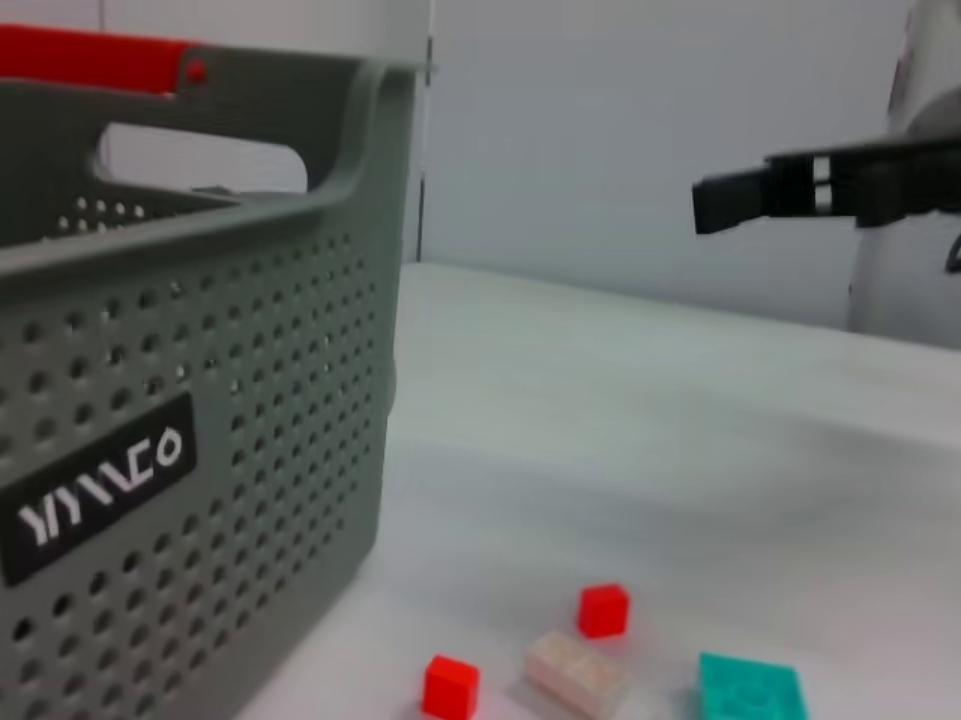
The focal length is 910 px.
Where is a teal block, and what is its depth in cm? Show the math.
Position in the image: (739, 689)
Endpoints: (701, 687), (799, 687)
Size in the image = 799 - 701 = 98 px
Physical size: about 3.1 cm
Distance from the camera = focal length * physical size / size in the image = 910 * 3.1 / 98 = 28.8 cm
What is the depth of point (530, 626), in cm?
34.0
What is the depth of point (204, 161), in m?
0.661
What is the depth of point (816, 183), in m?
0.320
